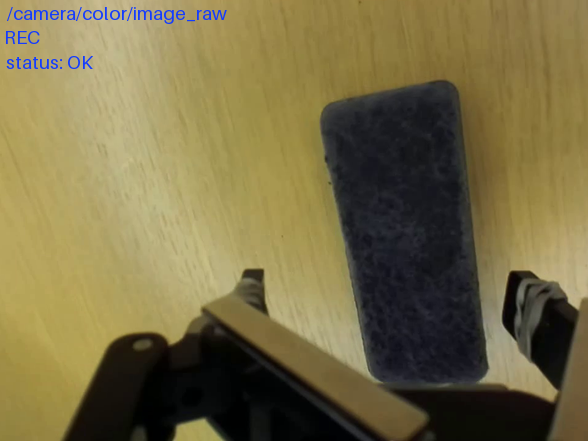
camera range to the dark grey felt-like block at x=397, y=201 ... 170 mm
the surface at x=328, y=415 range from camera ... 77 mm
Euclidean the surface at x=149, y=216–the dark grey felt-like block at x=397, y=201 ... 131 mm
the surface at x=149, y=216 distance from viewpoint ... 234 mm
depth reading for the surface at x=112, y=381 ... 90 mm
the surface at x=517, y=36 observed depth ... 169 mm
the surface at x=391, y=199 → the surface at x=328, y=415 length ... 107 mm
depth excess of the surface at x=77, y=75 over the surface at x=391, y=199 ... 48 mm
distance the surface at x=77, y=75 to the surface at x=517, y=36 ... 195 mm
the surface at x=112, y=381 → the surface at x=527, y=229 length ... 171 mm
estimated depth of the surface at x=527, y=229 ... 190 mm
